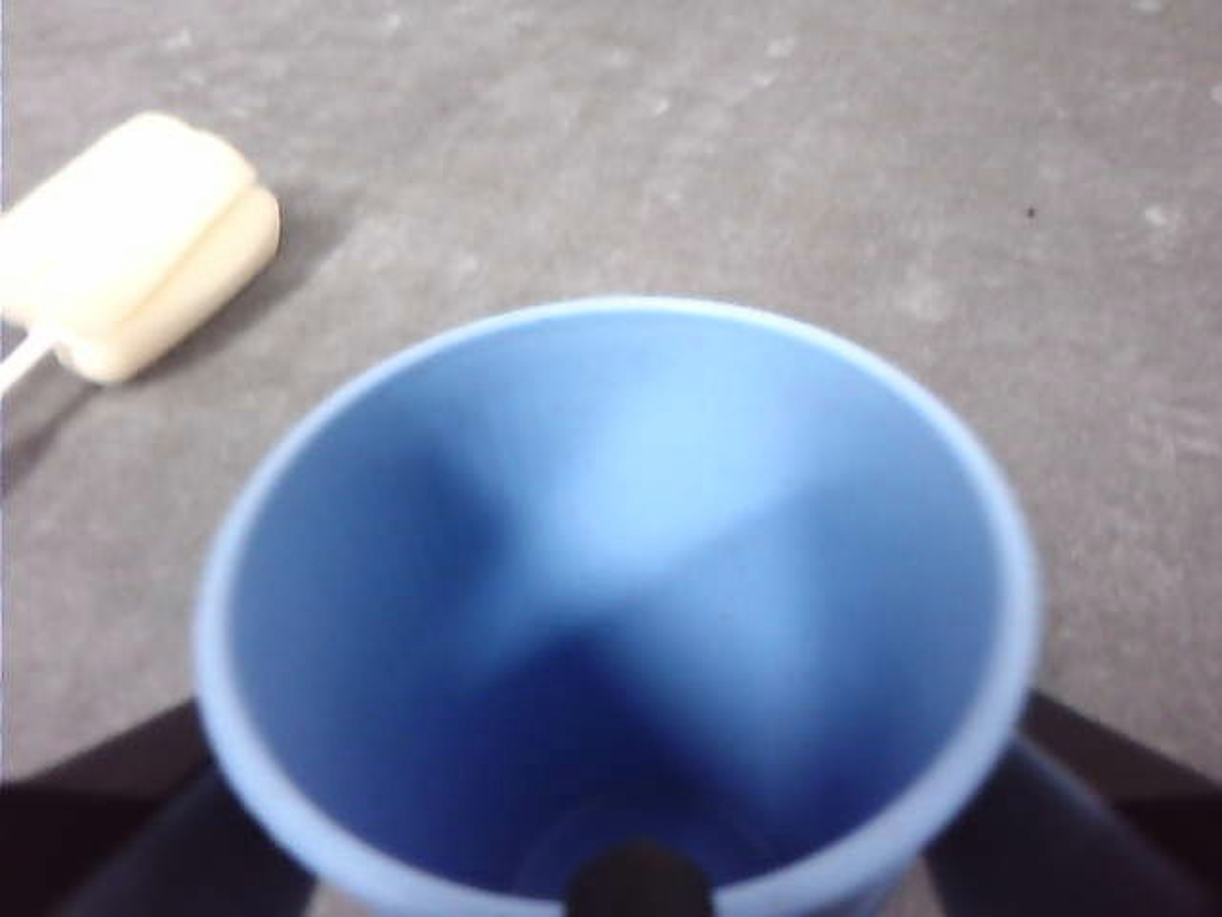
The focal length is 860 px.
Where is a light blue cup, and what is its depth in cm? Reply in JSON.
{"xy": [600, 574], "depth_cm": 12.6}
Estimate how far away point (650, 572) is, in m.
0.12
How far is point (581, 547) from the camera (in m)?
0.12
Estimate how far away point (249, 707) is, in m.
0.07
